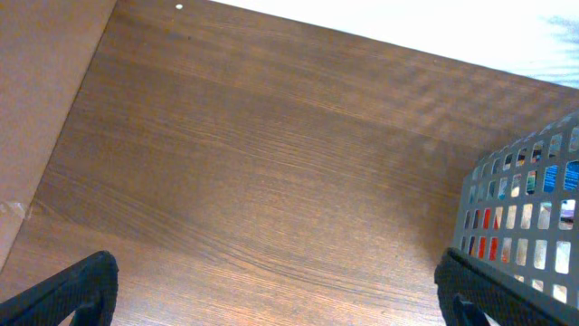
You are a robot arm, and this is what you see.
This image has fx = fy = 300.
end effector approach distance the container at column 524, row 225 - 16.1 cm
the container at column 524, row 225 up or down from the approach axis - Down
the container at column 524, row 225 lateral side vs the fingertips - Right
